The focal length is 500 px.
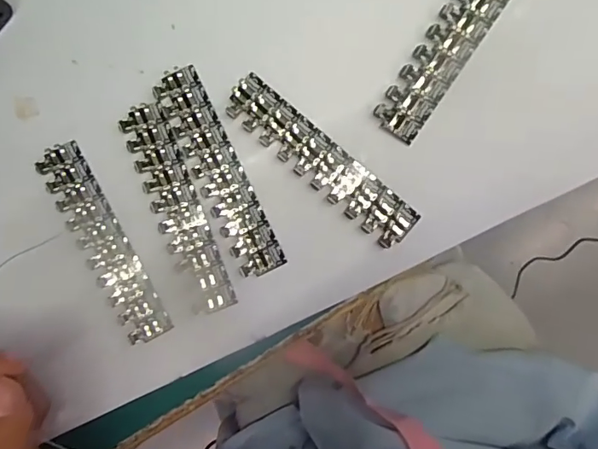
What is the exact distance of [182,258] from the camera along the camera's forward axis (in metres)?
0.254

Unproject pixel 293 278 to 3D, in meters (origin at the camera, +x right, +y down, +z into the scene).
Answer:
(-0.003, 0.028, 0.255)

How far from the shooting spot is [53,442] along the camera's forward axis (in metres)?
0.265

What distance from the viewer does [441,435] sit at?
394 mm

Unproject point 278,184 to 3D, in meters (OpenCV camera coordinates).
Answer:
(-0.011, -0.020, 0.251)

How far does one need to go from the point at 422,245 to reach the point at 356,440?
7.56 inches

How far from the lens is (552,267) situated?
106.9 centimetres

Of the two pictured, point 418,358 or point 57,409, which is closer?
point 57,409

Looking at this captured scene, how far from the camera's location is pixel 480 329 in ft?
1.267

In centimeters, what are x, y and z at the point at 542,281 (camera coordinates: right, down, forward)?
(50.9, 11.9, 107.2)

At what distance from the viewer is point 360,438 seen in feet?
1.211

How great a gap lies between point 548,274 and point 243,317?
3.217ft

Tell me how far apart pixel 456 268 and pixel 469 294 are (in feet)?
0.070

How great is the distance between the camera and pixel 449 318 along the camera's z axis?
15.17 inches

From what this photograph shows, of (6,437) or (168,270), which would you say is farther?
(168,270)

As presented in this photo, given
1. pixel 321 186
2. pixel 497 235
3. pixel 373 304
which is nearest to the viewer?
pixel 321 186

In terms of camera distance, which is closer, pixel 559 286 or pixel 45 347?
pixel 45 347

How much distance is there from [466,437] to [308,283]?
227mm

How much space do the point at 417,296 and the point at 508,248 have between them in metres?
0.738

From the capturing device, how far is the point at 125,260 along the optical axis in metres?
0.256

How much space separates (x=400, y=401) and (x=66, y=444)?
0.804 ft

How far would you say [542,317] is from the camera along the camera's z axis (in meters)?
1.073

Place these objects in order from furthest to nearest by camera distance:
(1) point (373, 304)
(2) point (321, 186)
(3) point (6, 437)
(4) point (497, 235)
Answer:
(4) point (497, 235), (1) point (373, 304), (2) point (321, 186), (3) point (6, 437)
